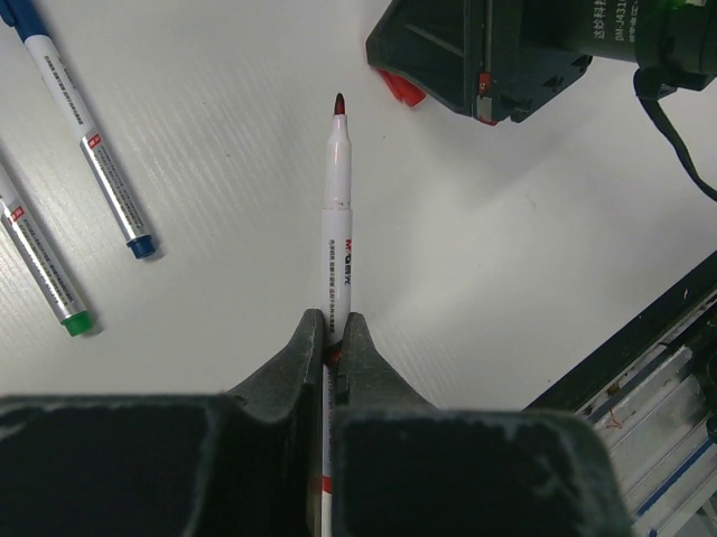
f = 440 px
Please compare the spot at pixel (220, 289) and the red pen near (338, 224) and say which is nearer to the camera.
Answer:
the red pen near (338, 224)
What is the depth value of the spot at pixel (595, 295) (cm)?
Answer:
26.2 cm
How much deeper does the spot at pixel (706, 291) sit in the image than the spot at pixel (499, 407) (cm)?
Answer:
5.8 cm
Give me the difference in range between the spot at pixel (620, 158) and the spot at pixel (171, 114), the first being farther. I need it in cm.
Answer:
7.5 cm
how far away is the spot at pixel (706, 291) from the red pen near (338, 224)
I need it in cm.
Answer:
29.2 cm
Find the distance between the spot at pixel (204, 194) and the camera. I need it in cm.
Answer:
20.0 cm
